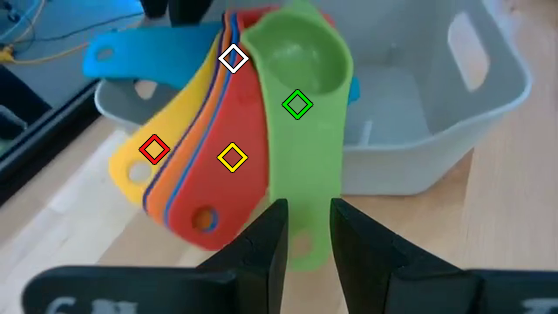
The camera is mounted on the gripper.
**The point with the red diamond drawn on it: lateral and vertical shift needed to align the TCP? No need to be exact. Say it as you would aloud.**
Left sixty-eight millimetres, then up seventeen millimetres.

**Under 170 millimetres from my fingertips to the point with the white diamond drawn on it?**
Yep.

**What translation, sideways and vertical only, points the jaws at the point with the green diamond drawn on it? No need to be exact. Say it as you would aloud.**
Left four millimetres, then up thirty-six millimetres.

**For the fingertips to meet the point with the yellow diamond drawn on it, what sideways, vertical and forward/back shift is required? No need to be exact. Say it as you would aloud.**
Left thirty-one millimetres, then up sixteen millimetres, then forward fifteen millimetres.

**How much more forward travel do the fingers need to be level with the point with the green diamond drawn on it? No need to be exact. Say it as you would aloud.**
Twenty-nine millimetres.

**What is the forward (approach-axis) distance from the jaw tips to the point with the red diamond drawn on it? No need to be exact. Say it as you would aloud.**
Twenty-five millimetres.

